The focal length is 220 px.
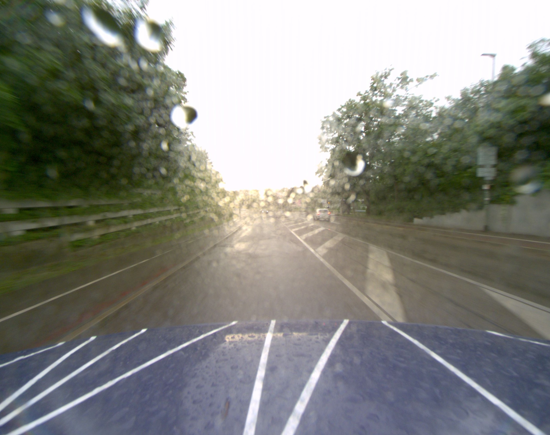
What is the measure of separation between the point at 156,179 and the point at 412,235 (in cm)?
1695

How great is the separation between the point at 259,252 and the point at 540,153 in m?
14.3

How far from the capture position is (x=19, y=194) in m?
6.08

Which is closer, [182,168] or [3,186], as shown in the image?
[3,186]

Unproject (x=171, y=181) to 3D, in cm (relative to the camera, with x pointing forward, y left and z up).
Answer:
(1644, 794, 275)

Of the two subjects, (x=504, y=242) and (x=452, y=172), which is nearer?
(x=504, y=242)

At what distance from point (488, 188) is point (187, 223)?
18.7m

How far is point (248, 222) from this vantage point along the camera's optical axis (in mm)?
27874

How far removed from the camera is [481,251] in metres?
7.83

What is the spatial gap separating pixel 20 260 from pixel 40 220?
1.25 metres

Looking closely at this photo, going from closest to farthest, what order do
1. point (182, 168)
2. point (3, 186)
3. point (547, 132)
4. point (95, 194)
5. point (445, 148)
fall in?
point (3, 186) < point (95, 194) < point (547, 132) < point (445, 148) < point (182, 168)

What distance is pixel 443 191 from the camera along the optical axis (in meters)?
11.7

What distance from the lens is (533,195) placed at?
342 inches

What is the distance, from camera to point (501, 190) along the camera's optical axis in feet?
33.1

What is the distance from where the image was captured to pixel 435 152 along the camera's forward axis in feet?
41.7

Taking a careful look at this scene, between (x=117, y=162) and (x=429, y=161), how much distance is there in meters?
17.3

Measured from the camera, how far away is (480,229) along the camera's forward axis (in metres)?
11.0

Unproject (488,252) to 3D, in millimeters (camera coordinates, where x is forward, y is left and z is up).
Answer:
(7564, -7428, -1218)

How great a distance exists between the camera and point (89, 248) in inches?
305

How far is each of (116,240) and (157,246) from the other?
1601 mm

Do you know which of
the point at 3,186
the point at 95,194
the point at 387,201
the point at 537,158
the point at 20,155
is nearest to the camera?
the point at 3,186

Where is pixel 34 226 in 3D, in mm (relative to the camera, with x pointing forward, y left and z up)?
(6137, 6870, -252)

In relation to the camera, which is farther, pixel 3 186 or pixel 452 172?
pixel 452 172
